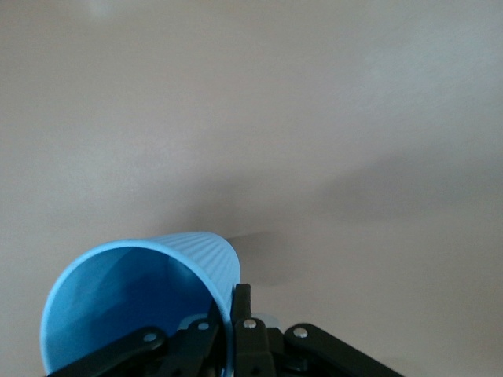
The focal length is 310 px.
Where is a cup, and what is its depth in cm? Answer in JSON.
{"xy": [126, 286], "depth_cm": 17.9}
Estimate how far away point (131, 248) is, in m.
0.184
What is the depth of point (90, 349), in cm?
14.8
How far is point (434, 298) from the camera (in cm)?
41.0
